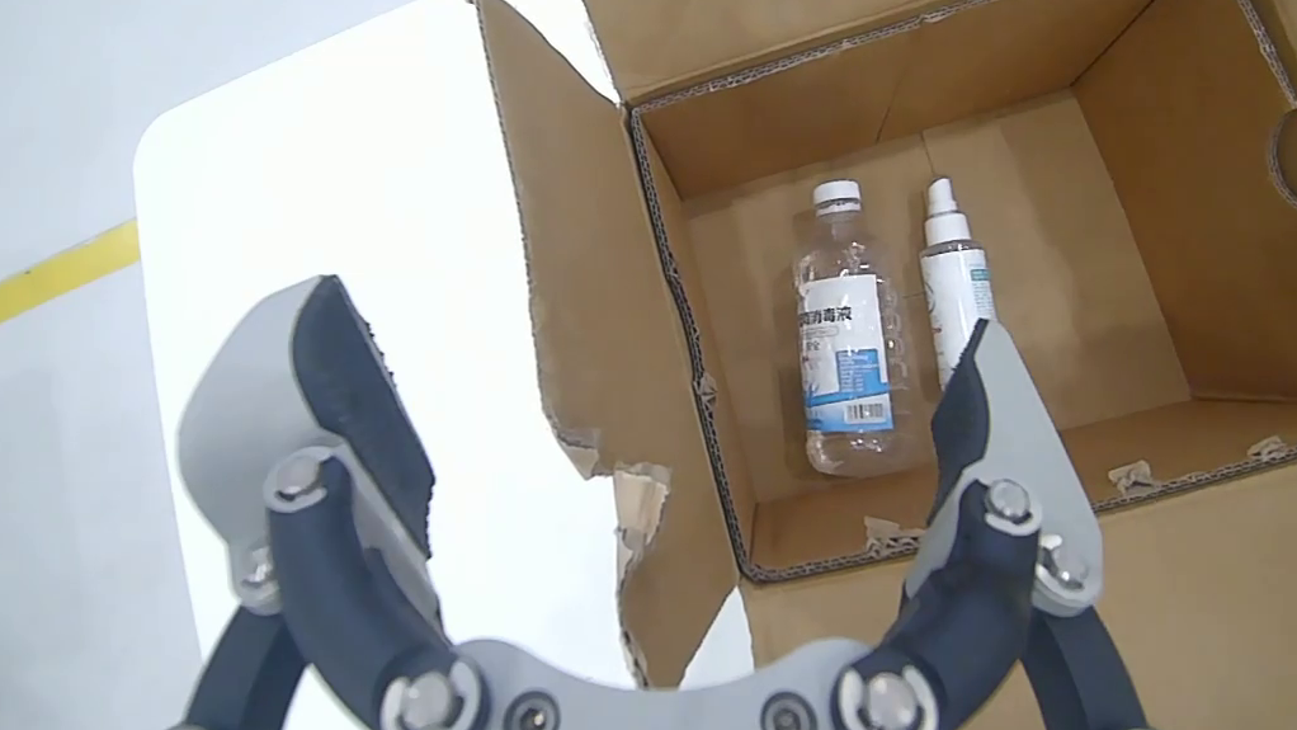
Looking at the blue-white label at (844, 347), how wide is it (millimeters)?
~47 mm.

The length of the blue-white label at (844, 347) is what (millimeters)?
~92 mm.

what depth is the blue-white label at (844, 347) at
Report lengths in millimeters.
~358 mm.

